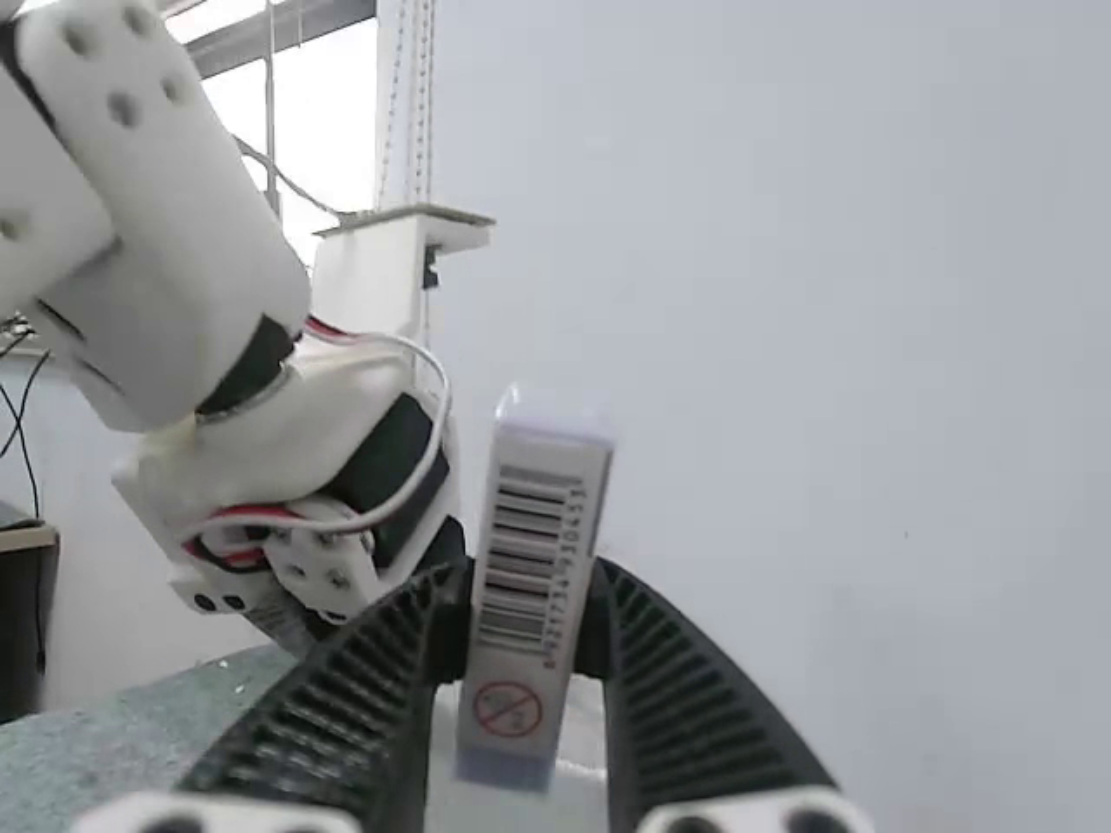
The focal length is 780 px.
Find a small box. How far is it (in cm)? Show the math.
Pixel: (526, 597)
Opposite edges: (474, 581), (584, 599)
Span in the image = √((584 − 474)² + (599 − 581)²) = 111 px
Physical span ≈ 1.6 cm
Depth = focal length × physical span ÷ span in the image = 780 × 1.6 ÷ 111 = 11.2 cm
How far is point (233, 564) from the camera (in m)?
0.165
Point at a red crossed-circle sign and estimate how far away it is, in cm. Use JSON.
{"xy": [506, 708], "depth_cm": 12.0}
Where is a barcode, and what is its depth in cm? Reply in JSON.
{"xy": [525, 528], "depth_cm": 10.9}
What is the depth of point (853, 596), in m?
0.393
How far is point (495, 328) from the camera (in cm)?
54.7
